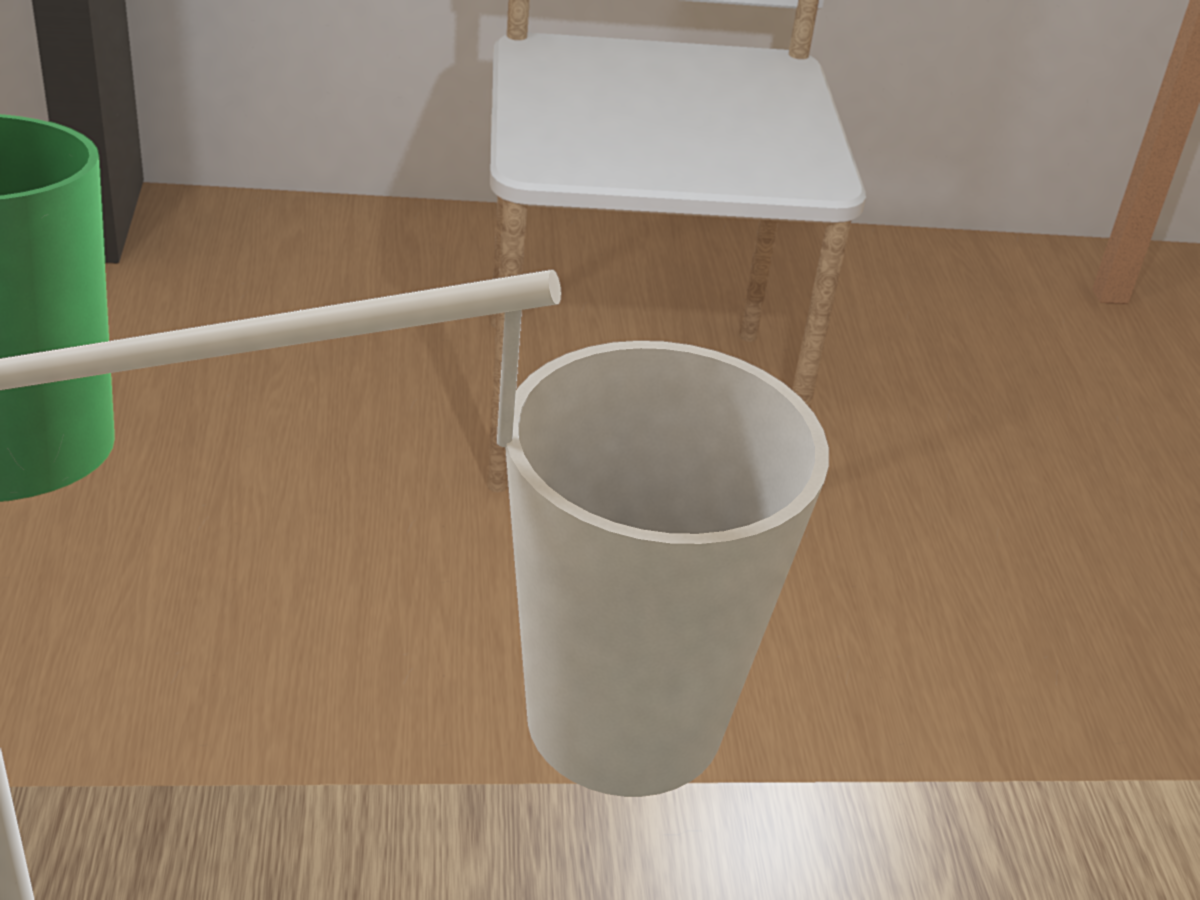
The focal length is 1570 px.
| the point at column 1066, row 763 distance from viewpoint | 1.8m |
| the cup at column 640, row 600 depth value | 0.3m |
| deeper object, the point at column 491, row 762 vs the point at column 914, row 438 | The point at column 914, row 438 |
